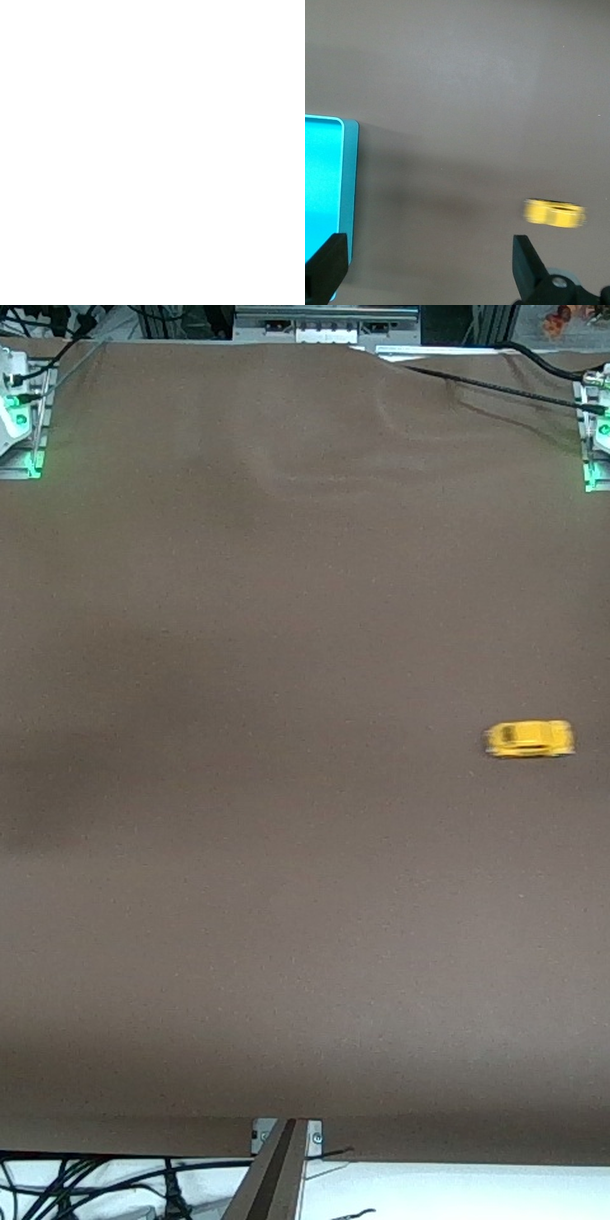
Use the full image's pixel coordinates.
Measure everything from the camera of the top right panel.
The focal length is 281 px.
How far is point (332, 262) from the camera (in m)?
0.130
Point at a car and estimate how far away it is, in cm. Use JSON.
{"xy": [555, 212], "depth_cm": 56.8}
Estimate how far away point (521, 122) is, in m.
0.556
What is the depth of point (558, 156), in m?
0.562
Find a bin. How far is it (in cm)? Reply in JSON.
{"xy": [350, 175], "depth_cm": 52.5}
